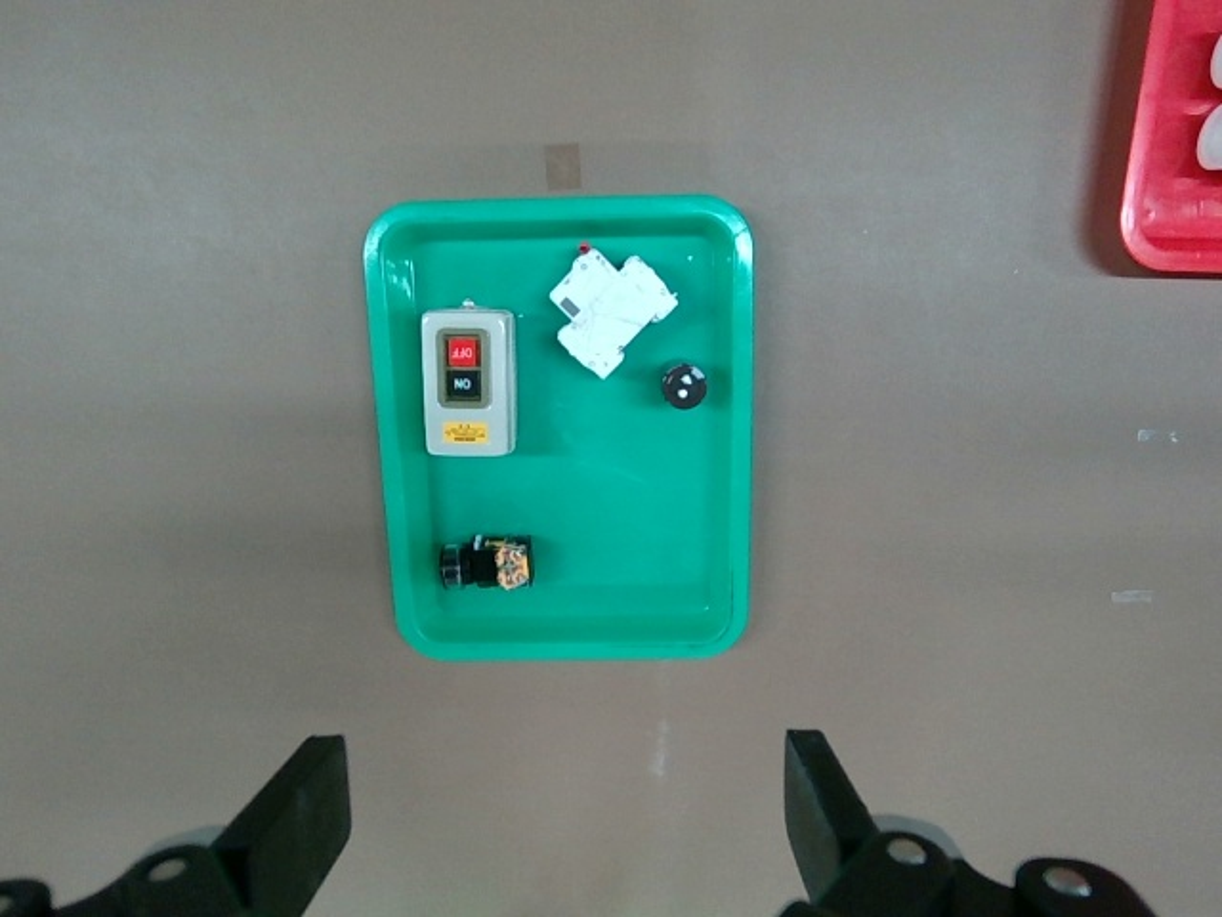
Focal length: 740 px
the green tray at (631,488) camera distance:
56 cm
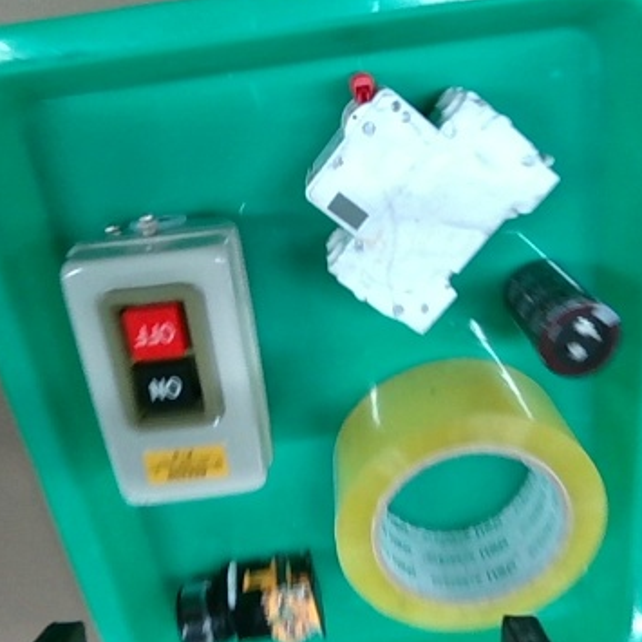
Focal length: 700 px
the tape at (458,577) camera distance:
32 cm
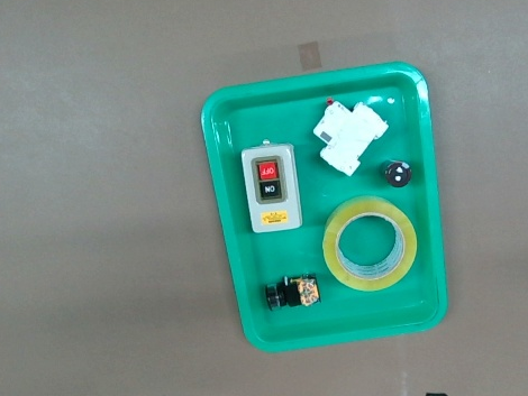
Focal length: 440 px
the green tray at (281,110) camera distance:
53 cm
